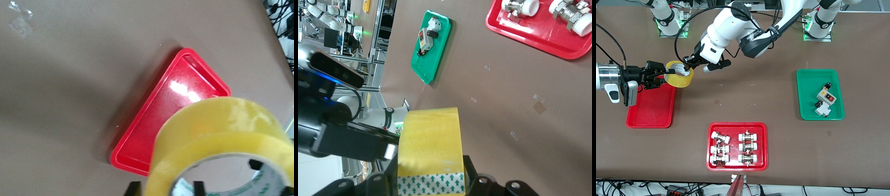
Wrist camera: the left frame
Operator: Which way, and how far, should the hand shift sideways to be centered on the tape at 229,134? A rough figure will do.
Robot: Right: 4 cm
